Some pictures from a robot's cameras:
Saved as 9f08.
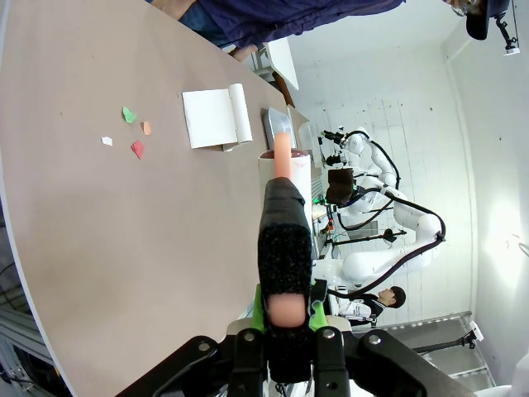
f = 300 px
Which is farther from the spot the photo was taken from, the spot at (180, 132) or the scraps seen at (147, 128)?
the spot at (180, 132)
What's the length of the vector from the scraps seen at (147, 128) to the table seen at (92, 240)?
around 18.3 centimeters
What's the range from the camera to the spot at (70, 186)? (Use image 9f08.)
around 26.1 centimeters
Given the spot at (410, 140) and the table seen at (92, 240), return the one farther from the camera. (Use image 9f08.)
the spot at (410, 140)
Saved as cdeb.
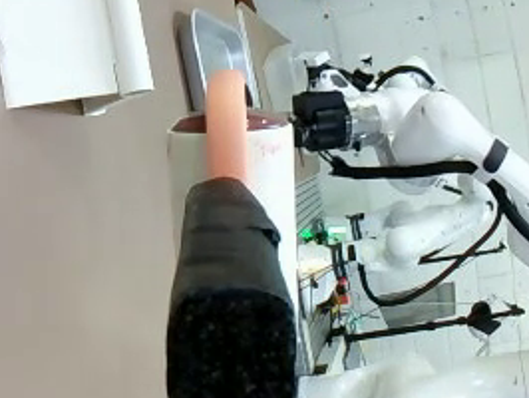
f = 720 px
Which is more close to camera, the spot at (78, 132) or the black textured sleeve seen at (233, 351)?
the black textured sleeve seen at (233, 351)
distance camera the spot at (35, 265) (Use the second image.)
around 49.1 centimeters
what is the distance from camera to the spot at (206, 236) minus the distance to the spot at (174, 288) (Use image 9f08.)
around 11.2 centimeters
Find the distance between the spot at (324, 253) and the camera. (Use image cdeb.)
around 244.5 centimeters
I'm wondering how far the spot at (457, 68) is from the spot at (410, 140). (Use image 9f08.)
around 113.1 centimeters
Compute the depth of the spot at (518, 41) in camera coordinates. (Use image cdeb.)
around 361.8 centimeters
